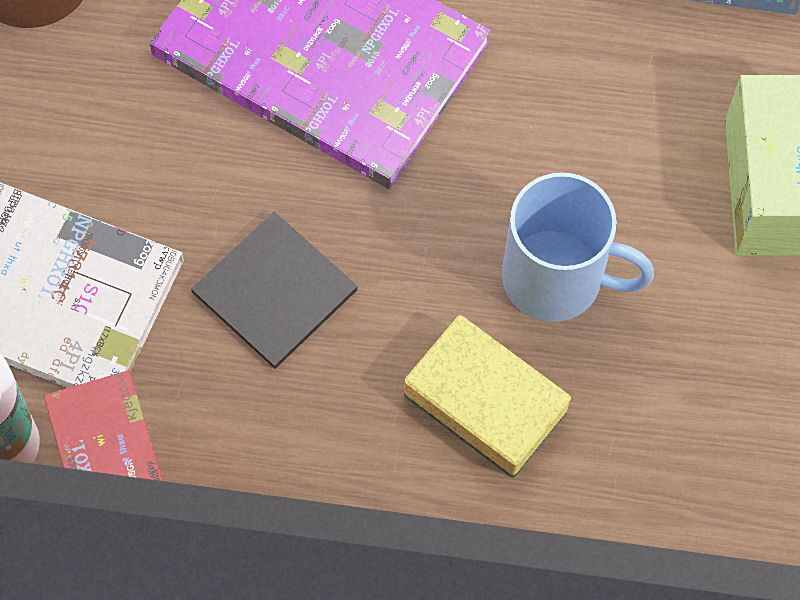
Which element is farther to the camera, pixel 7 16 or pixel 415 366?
pixel 7 16

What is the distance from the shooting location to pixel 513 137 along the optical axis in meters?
1.709

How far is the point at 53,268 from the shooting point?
64.64 inches

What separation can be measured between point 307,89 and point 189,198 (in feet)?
0.422

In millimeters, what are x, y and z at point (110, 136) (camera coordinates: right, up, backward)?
(-232, 131, -1703)

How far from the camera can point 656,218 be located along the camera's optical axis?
1.684 meters

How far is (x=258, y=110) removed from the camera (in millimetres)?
1703

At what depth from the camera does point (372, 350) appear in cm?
164.0

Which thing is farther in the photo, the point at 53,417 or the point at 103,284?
the point at 103,284

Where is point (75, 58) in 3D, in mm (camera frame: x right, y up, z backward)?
(-264, 197, -1729)

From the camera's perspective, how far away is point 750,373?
163.8cm

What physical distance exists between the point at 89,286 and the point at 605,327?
401mm

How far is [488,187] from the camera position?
1692 millimetres

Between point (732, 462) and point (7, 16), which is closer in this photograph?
point (732, 462)

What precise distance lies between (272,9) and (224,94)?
8.0 cm

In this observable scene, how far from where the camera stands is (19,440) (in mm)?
1546

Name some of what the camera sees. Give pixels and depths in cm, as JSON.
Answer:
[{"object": "sponge", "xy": [486, 396], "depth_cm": 159.0}, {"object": "mug", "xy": [564, 237], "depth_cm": 167.3}]

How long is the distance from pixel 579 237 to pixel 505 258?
7.6cm
